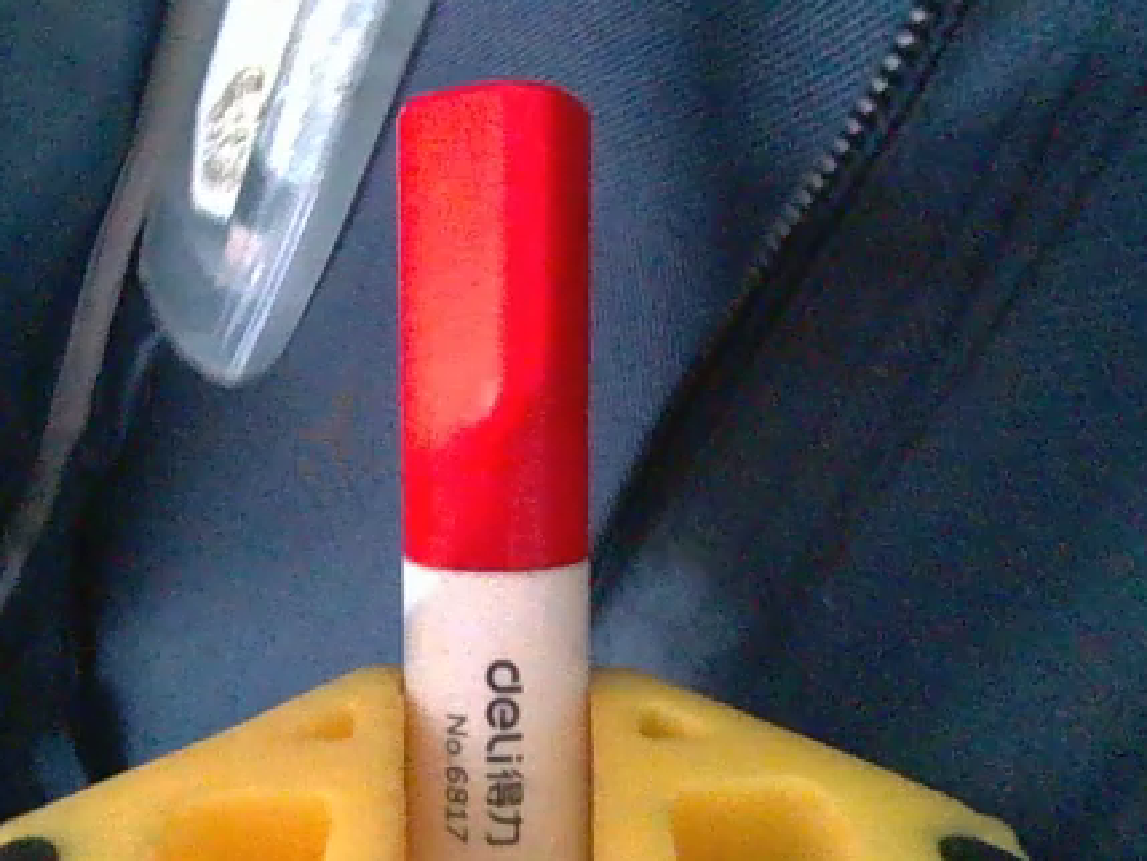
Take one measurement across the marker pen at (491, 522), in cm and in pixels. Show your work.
True span: about 1.5 cm
Edge pixels: (406, 523), (587, 522)
Apparent span = sqrt((587 - 406)^2 + (523 - 522)^2) = 181 px
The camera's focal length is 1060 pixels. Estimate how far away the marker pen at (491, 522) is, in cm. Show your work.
Distance from the camera = focal length * true span / apparent span = 1060 * 1.5 / 181 = 8.8 cm
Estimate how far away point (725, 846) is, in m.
0.07
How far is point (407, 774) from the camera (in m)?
0.08
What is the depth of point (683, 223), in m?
0.11
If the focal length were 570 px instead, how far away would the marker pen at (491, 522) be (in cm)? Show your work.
Distance from the camera = focal length * true span / apparent span = 570 * 1.5 / 181 = 4.7 cm
